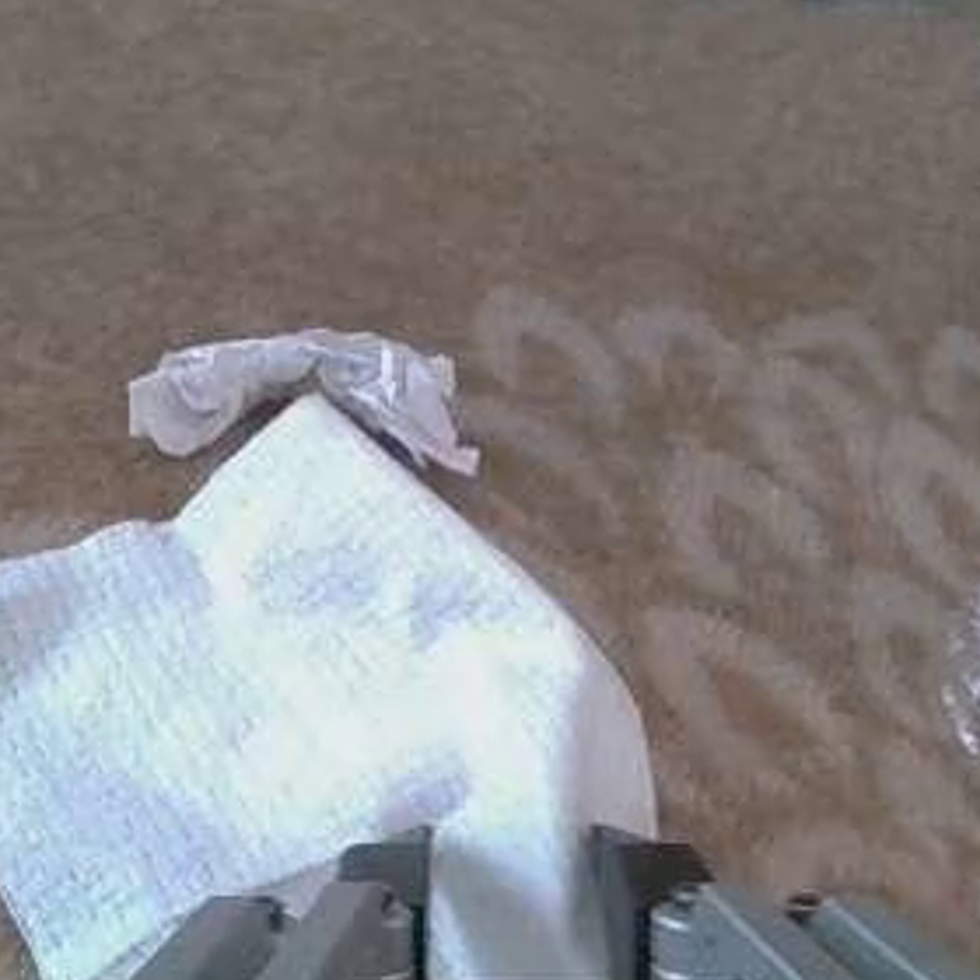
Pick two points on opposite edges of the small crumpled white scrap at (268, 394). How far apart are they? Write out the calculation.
Real span ~ 7.3 cm
Endpoints: (131, 386), (452, 405)
Span in pixels = sqrt((452 - 131)**2 + (405 - 386)**2) = 322 px
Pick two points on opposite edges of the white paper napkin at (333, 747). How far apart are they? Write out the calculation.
Real span ~ 11.4 cm
Endpoints: (4, 903), (583, 630)
Span in pixels = sqrt((583 - 4)**2 + (903 - 630)**2) = 640 px
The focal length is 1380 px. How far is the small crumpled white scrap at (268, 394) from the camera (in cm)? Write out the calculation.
Distance = focal length * real span / span in pixels = 1380 * 7.3 / 322 = 31.3 cm
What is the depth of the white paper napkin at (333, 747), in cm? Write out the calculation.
Distance = focal length * real span / span in pixels = 1380 * 11.4 / 640 = 24.6 cm
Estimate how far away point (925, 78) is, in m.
0.540
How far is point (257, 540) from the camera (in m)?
0.283
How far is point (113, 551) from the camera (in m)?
0.279
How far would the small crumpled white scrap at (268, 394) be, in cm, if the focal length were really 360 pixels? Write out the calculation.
Distance = focal length * real span / span in pixels = 360 * 7.3 / 322 = 8.2 cm
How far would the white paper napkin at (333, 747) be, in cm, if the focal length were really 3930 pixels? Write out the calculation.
Distance = focal length * real span / span in pixels = 3930 * 11.4 / 640 = 70.0 cm
